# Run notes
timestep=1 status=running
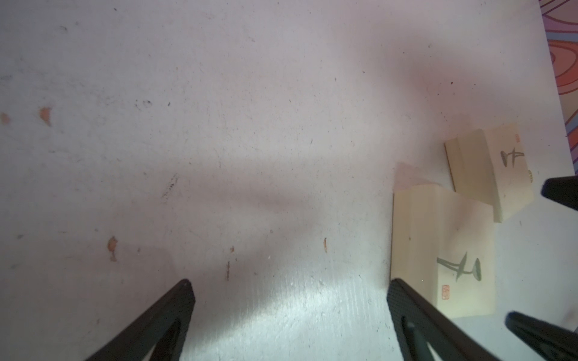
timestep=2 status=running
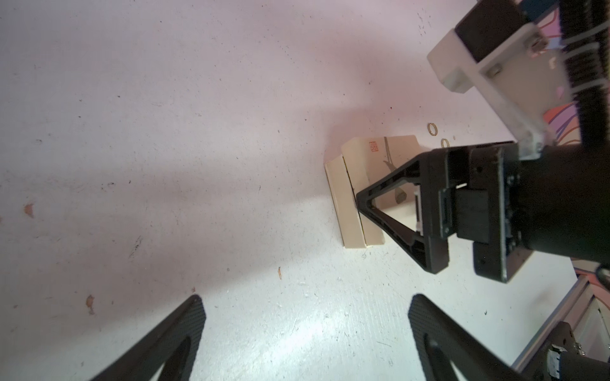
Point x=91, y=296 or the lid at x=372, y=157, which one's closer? Point x=91, y=296, it seems.
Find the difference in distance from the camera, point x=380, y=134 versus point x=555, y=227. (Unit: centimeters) Roughly 17.3 cm.
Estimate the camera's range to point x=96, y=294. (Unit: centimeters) The depth is 13.2 cm.
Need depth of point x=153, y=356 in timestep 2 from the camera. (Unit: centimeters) About 6.6 cm.
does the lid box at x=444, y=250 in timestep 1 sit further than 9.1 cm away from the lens yes
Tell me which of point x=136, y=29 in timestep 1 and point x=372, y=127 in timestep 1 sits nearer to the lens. Point x=136, y=29 in timestep 1 is closer to the camera.
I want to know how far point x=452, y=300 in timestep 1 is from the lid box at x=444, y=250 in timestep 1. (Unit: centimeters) 3.3 cm
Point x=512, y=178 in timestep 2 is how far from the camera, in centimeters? Depth: 11.0 cm.
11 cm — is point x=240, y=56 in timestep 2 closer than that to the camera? no
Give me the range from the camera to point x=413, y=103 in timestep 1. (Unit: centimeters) 21.0 cm, roughly.
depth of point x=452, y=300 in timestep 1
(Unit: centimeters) Approximately 14.4 cm.
